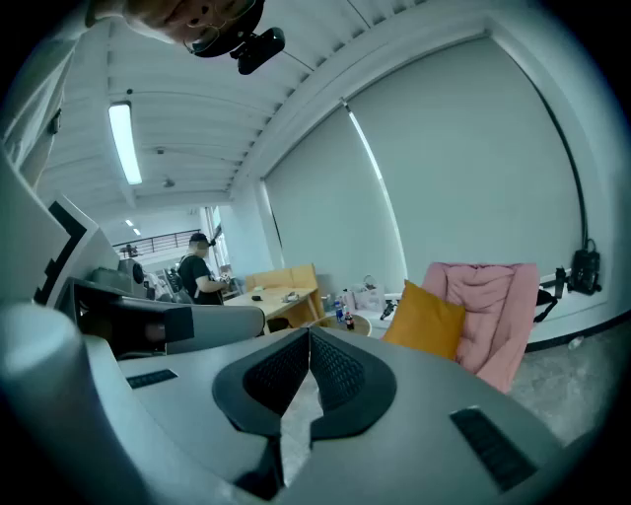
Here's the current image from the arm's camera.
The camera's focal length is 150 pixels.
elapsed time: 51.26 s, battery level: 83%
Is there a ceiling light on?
Yes, it's lit
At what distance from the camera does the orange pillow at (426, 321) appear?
22.5 inches
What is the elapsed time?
The elapsed time is 51.26 s.
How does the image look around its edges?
Dark and distorted, like a fisheye view
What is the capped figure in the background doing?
Standing at a table
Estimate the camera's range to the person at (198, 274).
37.2 inches
